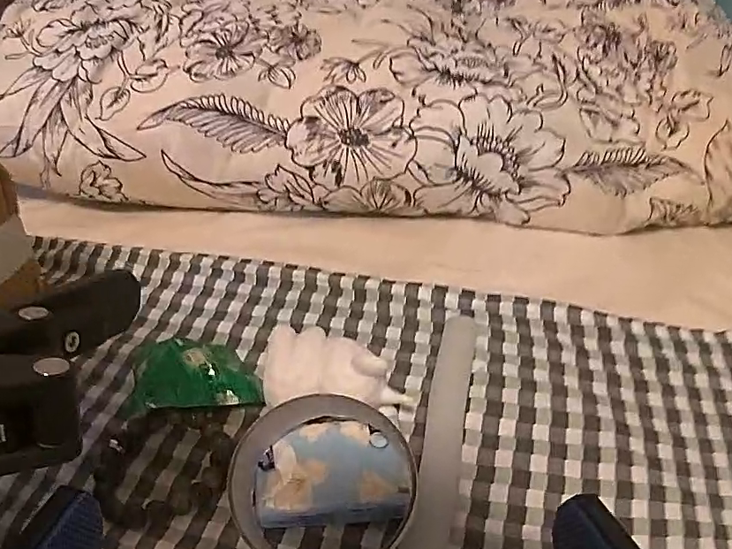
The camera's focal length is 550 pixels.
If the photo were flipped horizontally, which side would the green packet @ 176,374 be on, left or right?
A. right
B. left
A. right
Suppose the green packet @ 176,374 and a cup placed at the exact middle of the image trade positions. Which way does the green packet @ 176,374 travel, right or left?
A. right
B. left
A. right
